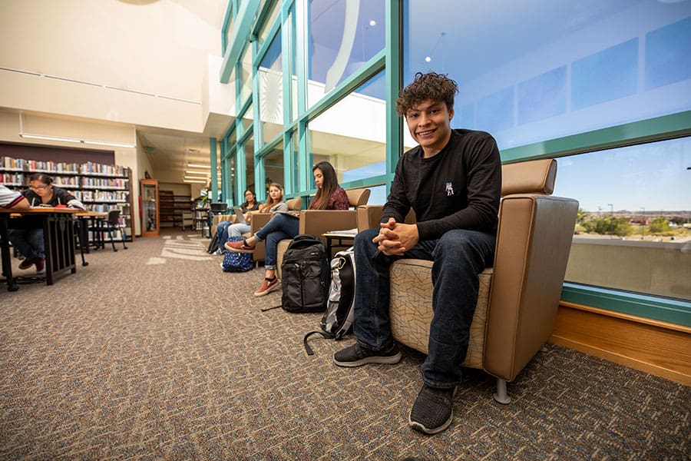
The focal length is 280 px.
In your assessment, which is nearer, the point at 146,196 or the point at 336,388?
the point at 336,388

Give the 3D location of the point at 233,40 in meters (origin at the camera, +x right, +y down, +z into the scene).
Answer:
(-2.55, -4.31, 6.25)

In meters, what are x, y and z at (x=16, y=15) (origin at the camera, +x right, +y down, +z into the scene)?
(-7.81, -5.10, 6.55)

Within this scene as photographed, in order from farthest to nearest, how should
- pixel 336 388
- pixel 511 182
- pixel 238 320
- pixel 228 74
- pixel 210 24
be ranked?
pixel 210 24
pixel 228 74
pixel 238 320
pixel 511 182
pixel 336 388

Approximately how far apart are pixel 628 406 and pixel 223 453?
1280 millimetres

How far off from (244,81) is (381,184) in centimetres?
621

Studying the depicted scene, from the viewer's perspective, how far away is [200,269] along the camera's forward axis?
3.42 meters

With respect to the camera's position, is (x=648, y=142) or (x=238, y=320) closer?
(x=648, y=142)

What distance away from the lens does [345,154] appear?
3375 millimetres

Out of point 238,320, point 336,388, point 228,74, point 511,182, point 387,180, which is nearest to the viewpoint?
point 336,388

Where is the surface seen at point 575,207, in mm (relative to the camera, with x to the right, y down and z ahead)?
(966, -98, 1159)

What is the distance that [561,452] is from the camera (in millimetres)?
748

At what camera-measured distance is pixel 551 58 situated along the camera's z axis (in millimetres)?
1479

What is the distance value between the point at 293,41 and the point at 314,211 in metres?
3.49

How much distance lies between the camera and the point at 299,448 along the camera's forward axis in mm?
771

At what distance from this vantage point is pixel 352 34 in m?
3.03

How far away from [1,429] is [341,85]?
3.32 m

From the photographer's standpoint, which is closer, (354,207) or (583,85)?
(583,85)

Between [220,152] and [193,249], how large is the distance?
17.9 feet

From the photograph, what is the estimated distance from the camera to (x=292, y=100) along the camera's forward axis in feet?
14.5

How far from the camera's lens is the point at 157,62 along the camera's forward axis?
7.80 meters

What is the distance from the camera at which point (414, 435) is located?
82 cm

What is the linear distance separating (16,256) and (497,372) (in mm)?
5996
